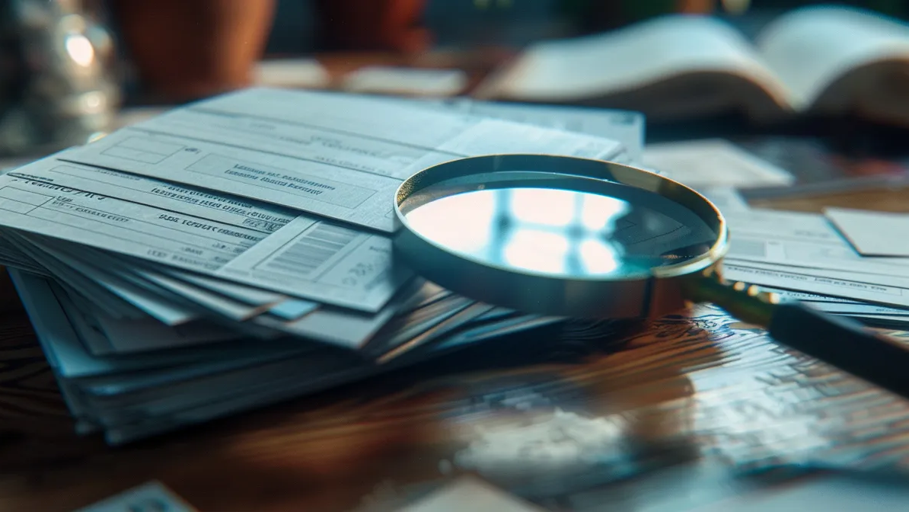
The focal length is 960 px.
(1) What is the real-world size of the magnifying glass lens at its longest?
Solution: 3.5 inches
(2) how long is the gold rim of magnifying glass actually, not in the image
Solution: 3.1 inches
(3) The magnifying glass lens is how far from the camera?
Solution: 10.9 inches
